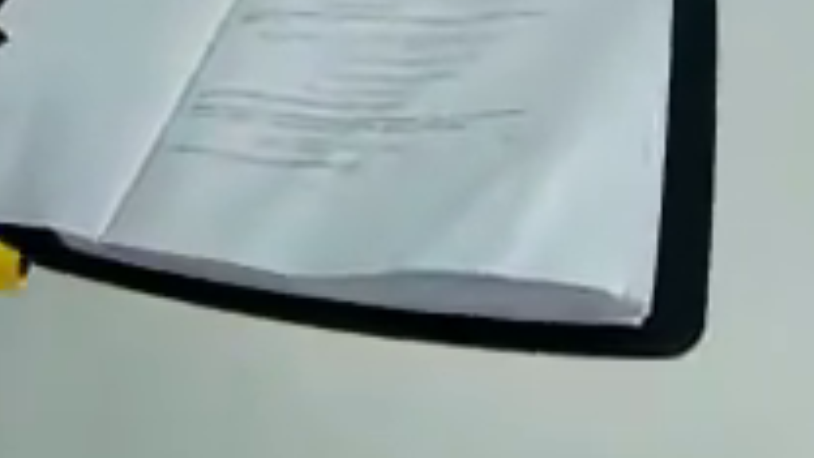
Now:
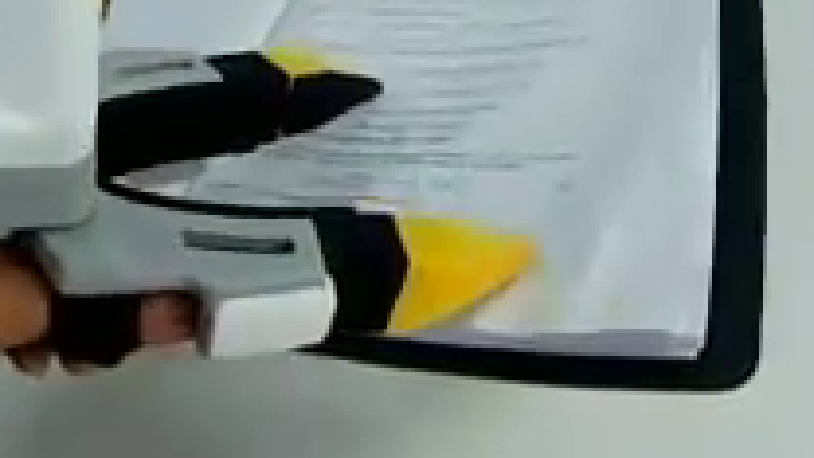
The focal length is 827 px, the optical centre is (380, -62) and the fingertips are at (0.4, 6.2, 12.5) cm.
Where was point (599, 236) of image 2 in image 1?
[547, 203]
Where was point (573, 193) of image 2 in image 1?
[522, 161]
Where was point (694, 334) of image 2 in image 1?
[639, 300]
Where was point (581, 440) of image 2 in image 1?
[532, 405]
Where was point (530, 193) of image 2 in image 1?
[479, 160]
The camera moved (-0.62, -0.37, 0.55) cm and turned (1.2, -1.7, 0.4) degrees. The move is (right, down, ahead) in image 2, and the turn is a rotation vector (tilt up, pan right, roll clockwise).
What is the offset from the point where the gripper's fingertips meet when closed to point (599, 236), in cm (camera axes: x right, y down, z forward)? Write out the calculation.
In image 1: (547, 203)
Lens distortion: too large to triangulate
Depth by eye ≈ 21.8 cm
Right of the camera ≈ 6.2 cm
Down from the camera ≈ 8.4 cm
From the fingertips = (right, down, depth) - fingertips = (6.2, 8.4, 21.8) - (0.4, 6.2, 12.5) = (5.8, 2.2, 9.3) cm
Would the fingertips close on that exact spot? no
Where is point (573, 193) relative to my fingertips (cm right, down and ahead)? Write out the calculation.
In image 1: (522, 161)
Lens distortion: too large to triangulate
Depth by eye ≈ 23.5 cm
Right of the camera ≈ 5.8 cm
Down from the camera ≈ 7.6 cm
From the fingertips = (right, down, depth) - fingertips = (5.8, 7.6, 23.5) - (0.4, 6.2, 12.5) = (5.4, 1.4, 11.0) cm
Would the fingertips close on that exact spot? no
